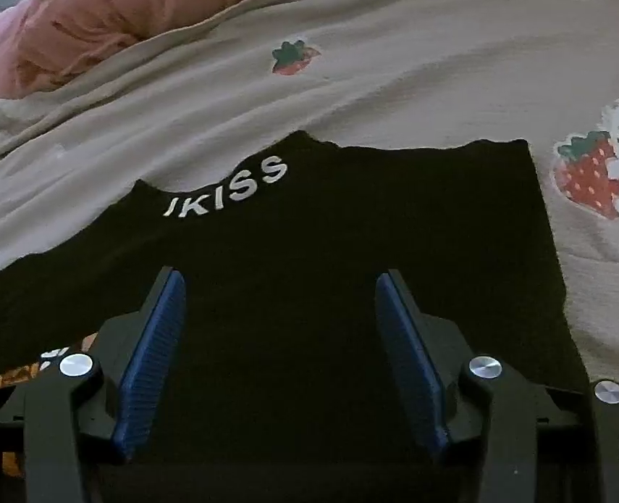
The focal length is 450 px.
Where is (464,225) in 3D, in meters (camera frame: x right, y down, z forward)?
(0.077, -0.011, 0.211)

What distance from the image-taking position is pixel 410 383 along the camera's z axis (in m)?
0.10

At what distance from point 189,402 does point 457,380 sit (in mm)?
151

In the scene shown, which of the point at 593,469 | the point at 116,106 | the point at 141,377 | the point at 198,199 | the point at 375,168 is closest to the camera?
the point at 593,469

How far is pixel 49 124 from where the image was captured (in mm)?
509

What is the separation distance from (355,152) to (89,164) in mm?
274

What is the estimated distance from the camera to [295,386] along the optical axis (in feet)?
0.62

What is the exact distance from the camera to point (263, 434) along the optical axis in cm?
17.8

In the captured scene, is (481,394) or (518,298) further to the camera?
(518,298)

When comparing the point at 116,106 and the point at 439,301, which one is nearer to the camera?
the point at 439,301

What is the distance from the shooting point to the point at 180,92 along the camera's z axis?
42.2cm

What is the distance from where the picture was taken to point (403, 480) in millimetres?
147

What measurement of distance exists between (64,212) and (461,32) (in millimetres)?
390

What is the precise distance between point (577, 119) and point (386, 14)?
0.757 ft

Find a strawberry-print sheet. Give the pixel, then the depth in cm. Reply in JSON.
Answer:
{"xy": [428, 56], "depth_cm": 31.5}

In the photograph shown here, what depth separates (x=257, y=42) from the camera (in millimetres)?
422

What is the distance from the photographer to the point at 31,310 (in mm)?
282

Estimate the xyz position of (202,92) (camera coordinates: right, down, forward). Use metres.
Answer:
(-0.106, -0.155, 0.409)
